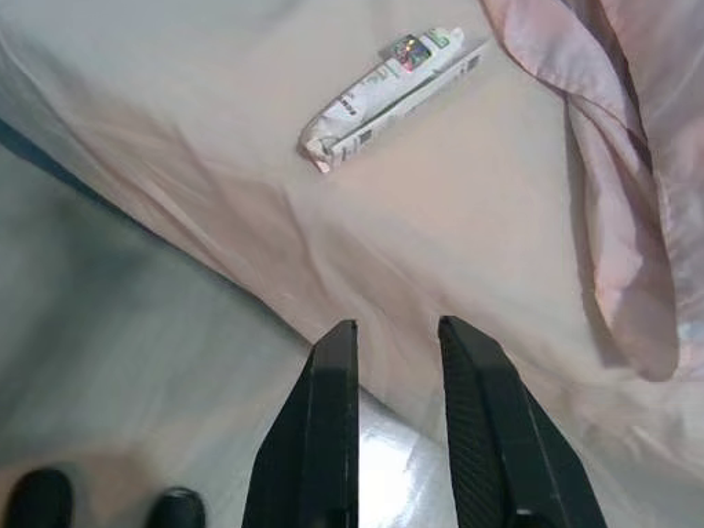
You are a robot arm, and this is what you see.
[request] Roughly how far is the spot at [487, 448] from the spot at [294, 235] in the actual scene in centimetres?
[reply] Roughly 28 cm.
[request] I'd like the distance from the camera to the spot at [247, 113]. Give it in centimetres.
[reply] Roughly 31 cm.
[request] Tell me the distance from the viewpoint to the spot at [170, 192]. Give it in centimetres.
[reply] Roughly 38 cm.
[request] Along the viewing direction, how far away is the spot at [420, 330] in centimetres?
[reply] Roughly 37 cm.
